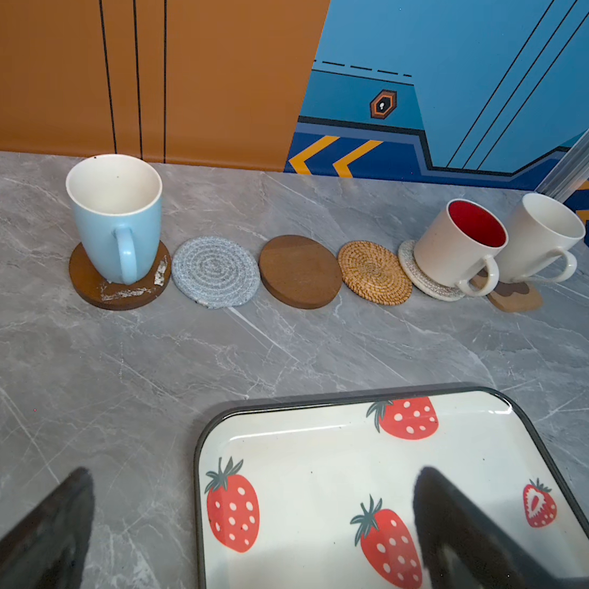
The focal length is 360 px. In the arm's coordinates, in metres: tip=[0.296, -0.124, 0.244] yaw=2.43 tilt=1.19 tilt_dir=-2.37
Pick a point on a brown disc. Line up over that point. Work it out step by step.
Brown disc: at (302, 276)
Going straight down, the gripper lands at: (185, 577)
Offset right in the picture ≈ 0.111 m
Offset up in the picture ≈ 0.282 m
Picture right, in the arm's axes = (cos(yaw), sin(yaw)) = (cos(2.43), sin(2.43)) = (-0.757, 0.653)
Picture up, in the arm's axes = (-sin(yaw), cos(yaw)) = (-0.653, -0.757)
Move = offset right × picture right + offset up × picture up = 0.111 × (-0.757, 0.653) + 0.282 × (-0.653, -0.757) = (-0.268, -0.141) m
Goal = tip + move = (0.296, -0.124) + (-0.268, -0.141) = (0.028, -0.265) m
Distance to move = √((-0.268)² + (-0.141)²) = 0.303 m
Already lined up (within 0.02 m)? 0.303 ≥ 0.02, so no
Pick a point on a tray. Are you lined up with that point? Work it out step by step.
Tray: at (291, 465)
Going straight down, the gripper lands at: (185, 577)
Offset right in the picture ≈ 0.084 m
Offset up in the picture ≈ 0.074 m
Picture right, in the arm's axes = (cos(yaw), sin(yaw)) = (cos(2.43), sin(2.43)) = (-0.757, 0.653)
Picture up, in the arm's axes = (-sin(yaw), cos(yaw)) = (-0.653, -0.757)
Move = offset right × picture right + offset up × picture up = 0.084 × (-0.757, 0.653) + 0.074 × (-0.653, -0.757) = (-0.112, -0.001) m
Goal = tip + move = (0.296, -0.124) + (-0.112, -0.001) = (0.184, -0.125) m
Distance to move = √((-0.112)² + (-0.001)²) = 0.112 m
Lined up (within 0.02 m)? 0.112 ≥ 0.02, so no
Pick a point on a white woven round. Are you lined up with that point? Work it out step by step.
White woven round: at (216, 278)
Going straight down, the gripper lands at: (185, 577)
Offset right in the picture ≈ 0.005 m
Offset up in the picture ≈ 0.264 m
Picture right, in the arm's axes = (cos(yaw), sin(yaw)) = (cos(2.43), sin(2.43)) = (-0.757, 0.653)
Picture up, in the arm's axes = (-sin(yaw), cos(yaw)) = (-0.653, -0.757)
Move = offset right × picture right + offset up × picture up = 0.005 × (-0.757, 0.653) + 0.264 × (-0.653, -0.757) = (-0.176, -0.197) m
Goal = tip + move = (0.296, -0.124) + (-0.176, -0.197) = (0.120, -0.321) m
Distance to move = √((-0.176)² + (-0.197)²) = 0.264 m
Lined up (within 0.02 m)? 0.264 ≥ 0.02, so no
